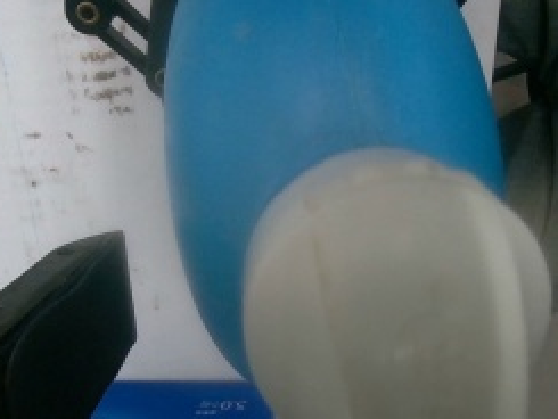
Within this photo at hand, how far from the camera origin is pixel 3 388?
7.3 cm

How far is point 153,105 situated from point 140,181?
5.0 cm

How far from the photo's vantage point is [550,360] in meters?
1.135

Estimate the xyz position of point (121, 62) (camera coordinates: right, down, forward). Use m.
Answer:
(-0.095, -0.089, 0.306)

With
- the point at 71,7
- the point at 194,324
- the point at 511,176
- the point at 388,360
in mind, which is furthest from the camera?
the point at 511,176

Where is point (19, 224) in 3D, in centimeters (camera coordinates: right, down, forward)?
(-17.3, 1.0, 33.8)

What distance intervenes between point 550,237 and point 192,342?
1.059 feet

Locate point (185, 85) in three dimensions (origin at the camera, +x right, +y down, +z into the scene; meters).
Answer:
(-0.015, -0.020, 0.081)

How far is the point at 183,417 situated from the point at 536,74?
0.433 meters

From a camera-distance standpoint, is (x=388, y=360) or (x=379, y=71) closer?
(x=388, y=360)

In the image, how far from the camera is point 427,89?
70 millimetres

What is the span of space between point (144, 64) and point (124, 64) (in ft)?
0.680

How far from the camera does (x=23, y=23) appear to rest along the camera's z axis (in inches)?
11.86

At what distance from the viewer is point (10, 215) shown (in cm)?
33.7

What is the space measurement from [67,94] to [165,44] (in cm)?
23.7

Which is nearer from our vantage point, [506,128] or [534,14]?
[534,14]

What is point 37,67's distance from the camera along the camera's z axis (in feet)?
1.011

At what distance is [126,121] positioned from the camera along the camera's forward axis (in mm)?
316

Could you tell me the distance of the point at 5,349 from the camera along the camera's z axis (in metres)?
0.074

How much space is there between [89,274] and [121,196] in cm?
24.3

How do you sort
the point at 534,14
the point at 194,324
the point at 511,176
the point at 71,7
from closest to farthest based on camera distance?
the point at 71,7 < the point at 194,324 < the point at 534,14 < the point at 511,176

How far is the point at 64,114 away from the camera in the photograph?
1.037 feet

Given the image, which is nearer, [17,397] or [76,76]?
[17,397]
